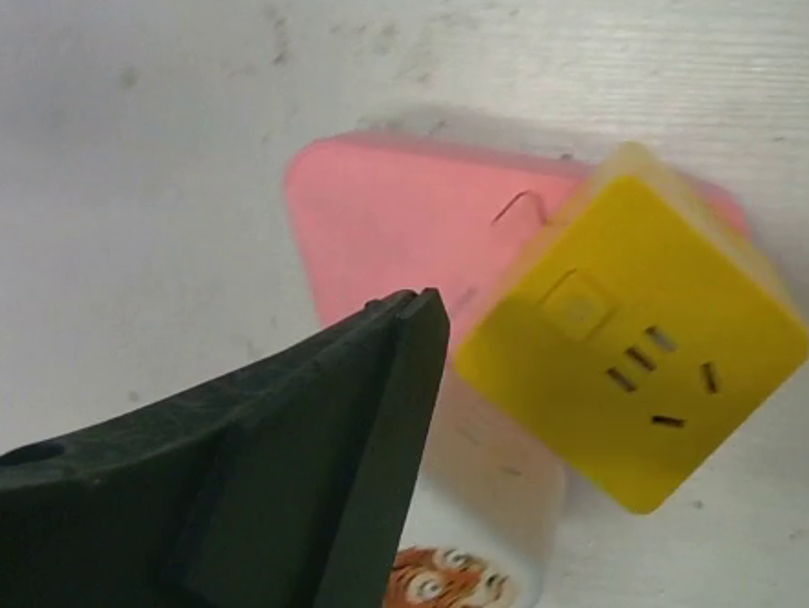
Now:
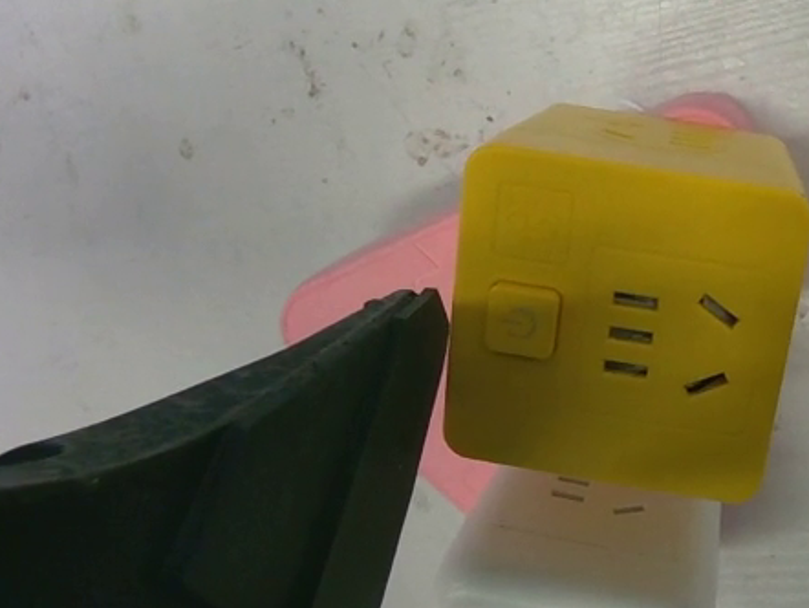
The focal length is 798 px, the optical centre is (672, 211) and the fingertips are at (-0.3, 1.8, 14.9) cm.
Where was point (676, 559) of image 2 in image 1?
[538, 525]
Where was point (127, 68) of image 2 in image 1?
out of view
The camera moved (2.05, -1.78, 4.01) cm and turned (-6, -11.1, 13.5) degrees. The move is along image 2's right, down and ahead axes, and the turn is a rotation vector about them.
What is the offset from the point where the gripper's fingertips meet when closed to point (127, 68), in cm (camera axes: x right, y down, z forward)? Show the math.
In image 1: out of view, so can't triangulate
Depth ≈ 27.6 cm
Right of the camera ≈ -19.2 cm
Down from the camera ≈ -5.0 cm
From the fingertips = (right, down, depth) − fingertips = (-19.2, -5.0, 27.6) − (-0.3, 1.8, 14.9) = (-18.9, -6.8, 12.7) cm
Would the fingertips close on that exact spot? no
